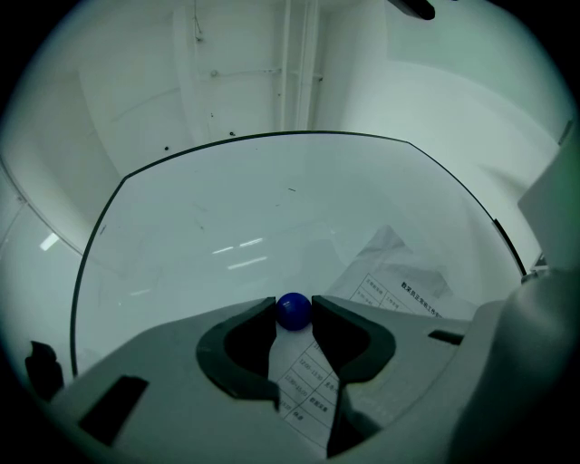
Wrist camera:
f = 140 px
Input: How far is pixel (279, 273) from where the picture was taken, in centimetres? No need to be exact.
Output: roughly 12 centimetres
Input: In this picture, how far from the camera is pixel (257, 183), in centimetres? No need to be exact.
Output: roughly 20 centimetres
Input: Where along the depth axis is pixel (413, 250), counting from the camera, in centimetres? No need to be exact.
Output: roughly 14 centimetres
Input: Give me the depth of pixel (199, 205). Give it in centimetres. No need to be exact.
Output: roughly 17 centimetres
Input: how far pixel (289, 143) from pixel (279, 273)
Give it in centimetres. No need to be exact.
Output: roughly 31 centimetres
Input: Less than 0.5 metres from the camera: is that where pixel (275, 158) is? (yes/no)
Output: yes
